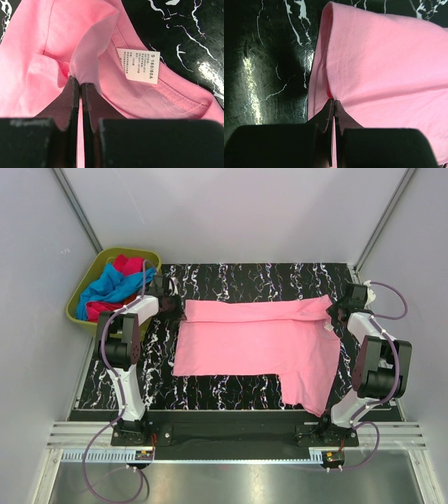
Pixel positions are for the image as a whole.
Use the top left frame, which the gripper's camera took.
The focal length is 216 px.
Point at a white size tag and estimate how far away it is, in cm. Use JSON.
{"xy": [145, 65], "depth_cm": 20.4}
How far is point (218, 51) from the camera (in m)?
0.18
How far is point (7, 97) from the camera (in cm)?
27.9
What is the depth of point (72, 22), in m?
0.22
